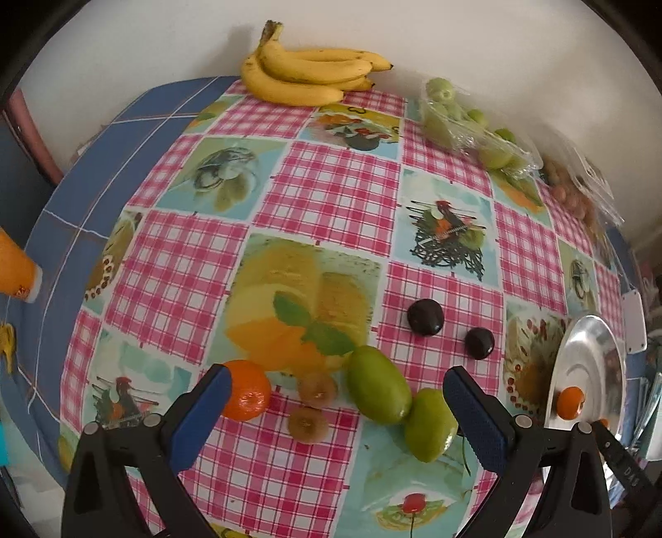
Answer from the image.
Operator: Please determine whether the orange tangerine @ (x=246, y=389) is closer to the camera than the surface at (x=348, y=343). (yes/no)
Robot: Yes.
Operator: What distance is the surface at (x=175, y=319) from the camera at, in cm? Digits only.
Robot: 17.3
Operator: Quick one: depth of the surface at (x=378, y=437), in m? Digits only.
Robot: 0.159
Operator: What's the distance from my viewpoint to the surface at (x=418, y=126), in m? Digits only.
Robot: 0.292
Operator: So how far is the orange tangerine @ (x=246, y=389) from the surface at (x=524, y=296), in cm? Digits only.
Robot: 26.6
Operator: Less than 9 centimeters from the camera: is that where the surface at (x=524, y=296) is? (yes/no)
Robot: No.
